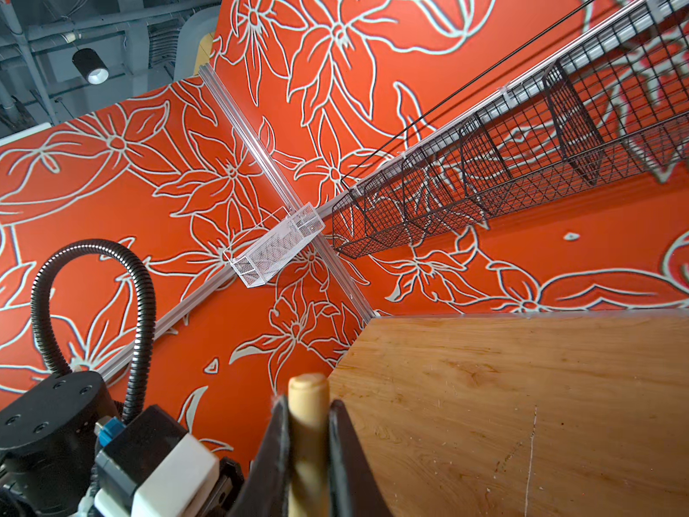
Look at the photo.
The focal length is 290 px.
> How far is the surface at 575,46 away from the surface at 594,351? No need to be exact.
0.41 meters
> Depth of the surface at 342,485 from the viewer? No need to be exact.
0.06 meters
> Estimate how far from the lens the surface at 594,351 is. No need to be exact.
0.51 meters
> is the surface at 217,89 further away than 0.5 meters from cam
yes
